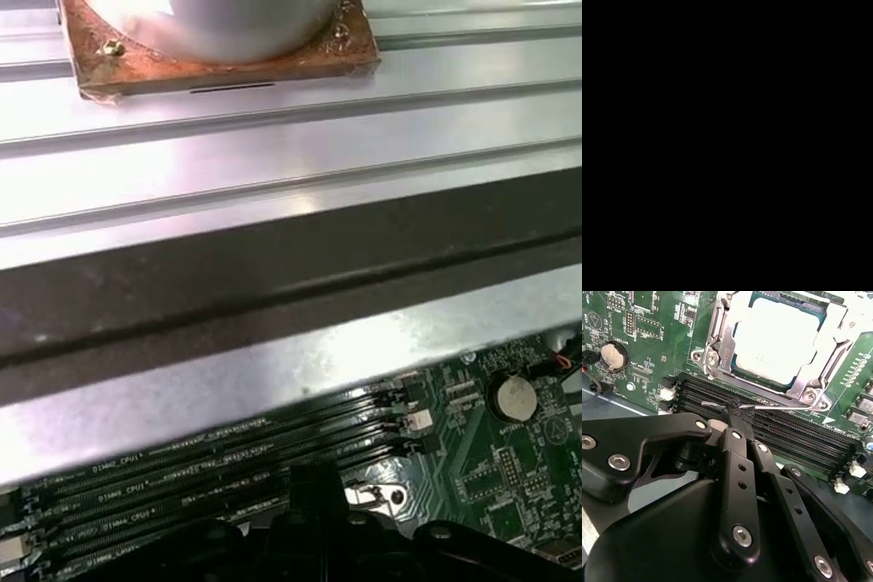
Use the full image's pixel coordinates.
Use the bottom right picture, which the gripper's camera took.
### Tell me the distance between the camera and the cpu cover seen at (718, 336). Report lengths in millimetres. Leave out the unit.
152

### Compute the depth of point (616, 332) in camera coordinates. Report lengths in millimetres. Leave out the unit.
176

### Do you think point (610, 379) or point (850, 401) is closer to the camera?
point (850, 401)

